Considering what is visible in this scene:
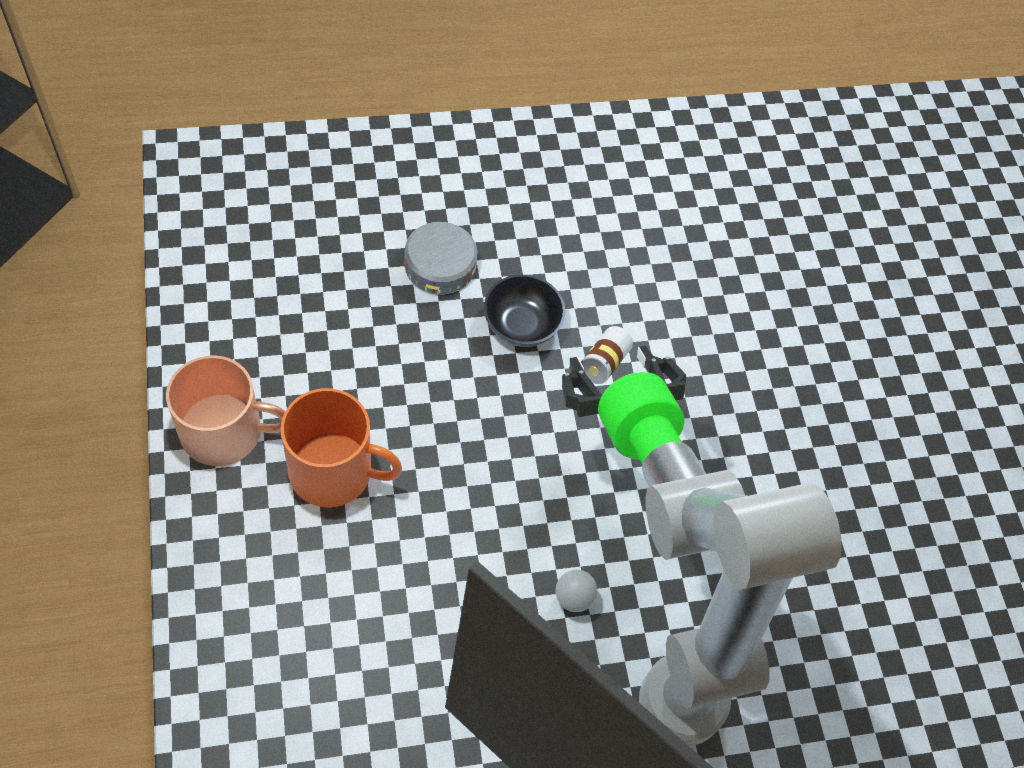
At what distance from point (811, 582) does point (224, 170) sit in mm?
842

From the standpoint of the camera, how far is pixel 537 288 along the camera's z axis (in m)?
1.395

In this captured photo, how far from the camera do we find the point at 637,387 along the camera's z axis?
113.1cm

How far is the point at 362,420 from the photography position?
122.7 centimetres

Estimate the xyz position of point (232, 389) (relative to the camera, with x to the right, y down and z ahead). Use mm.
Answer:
(-304, 6, 1295)

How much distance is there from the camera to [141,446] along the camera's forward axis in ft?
6.800

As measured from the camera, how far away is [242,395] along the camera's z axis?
4.253 ft

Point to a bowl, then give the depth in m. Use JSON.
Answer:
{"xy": [524, 310], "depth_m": 1.397}

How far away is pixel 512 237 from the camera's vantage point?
1.450m

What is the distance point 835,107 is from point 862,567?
2.144 ft

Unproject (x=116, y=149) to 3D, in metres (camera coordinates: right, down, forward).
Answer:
(-0.787, -0.467, 2.372)

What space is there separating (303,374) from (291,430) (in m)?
0.116

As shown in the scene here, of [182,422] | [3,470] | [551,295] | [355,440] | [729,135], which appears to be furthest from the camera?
[3,470]

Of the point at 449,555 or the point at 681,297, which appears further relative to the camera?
the point at 681,297

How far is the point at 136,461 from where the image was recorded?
205.9 cm

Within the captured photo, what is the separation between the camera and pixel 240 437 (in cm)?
123.9

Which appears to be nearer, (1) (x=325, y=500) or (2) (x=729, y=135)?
(1) (x=325, y=500)

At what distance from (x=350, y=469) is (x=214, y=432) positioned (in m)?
0.143
